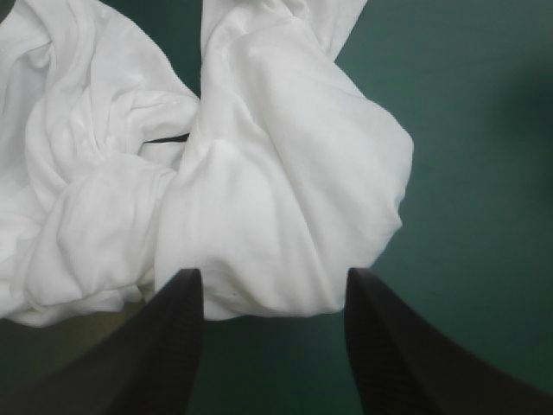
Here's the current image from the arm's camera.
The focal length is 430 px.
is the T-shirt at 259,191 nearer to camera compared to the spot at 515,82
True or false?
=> true
